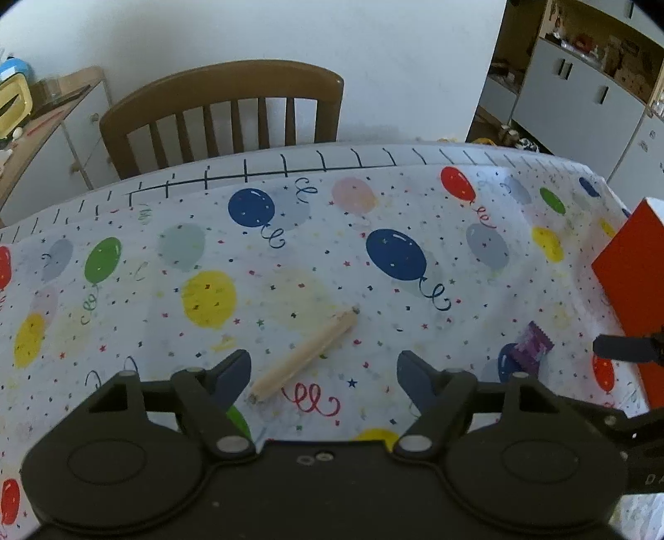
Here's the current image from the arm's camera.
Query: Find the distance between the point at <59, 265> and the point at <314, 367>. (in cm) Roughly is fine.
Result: 24 cm
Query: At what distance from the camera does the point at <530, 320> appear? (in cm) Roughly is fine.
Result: 20 cm
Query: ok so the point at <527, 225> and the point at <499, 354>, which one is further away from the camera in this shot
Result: the point at <527, 225>
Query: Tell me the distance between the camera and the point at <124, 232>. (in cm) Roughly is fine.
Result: 23 cm
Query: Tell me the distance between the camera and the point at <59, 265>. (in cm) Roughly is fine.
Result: 20 cm
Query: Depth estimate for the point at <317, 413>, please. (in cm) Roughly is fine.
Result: 16 cm
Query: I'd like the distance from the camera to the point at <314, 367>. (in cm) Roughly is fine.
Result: 18 cm
